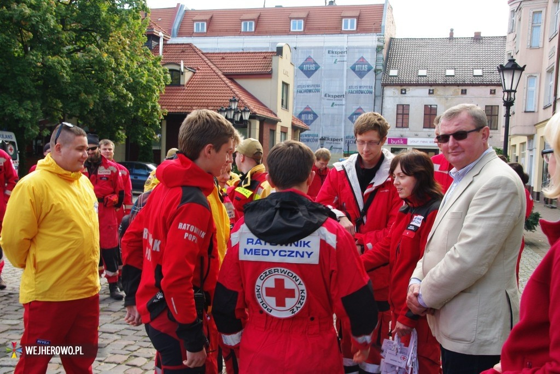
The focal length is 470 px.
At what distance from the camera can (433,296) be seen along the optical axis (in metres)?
2.65

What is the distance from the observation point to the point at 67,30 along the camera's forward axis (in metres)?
21.2

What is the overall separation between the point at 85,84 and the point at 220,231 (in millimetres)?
20156

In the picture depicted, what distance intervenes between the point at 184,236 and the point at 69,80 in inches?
777

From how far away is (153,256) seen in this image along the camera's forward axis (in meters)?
2.66

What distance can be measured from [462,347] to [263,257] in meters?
1.23

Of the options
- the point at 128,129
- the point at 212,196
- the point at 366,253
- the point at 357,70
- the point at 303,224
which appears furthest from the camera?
the point at 357,70

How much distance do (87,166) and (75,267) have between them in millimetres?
3877

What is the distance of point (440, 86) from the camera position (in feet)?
139

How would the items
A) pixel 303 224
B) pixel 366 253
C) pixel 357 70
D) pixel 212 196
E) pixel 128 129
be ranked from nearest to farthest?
pixel 303 224 → pixel 212 196 → pixel 366 253 → pixel 128 129 → pixel 357 70

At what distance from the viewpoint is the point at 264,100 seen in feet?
96.5

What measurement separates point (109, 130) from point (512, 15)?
24.8 metres

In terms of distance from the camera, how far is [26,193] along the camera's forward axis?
3.41 m

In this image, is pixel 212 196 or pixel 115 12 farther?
pixel 115 12

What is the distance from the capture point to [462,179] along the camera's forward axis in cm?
287

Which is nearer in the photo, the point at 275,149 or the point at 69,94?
the point at 275,149

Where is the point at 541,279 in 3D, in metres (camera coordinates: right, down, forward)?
(0.89, 0.31, 1.59)

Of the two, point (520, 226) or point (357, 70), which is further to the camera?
point (357, 70)

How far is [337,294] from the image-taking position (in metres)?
2.32

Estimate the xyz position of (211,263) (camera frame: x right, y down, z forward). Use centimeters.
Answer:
(-40, 45, 277)

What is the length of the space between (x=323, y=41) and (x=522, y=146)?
63.6ft

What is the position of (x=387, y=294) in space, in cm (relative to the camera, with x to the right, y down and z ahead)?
(86, 86, 375)

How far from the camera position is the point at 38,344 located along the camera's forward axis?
3.34m
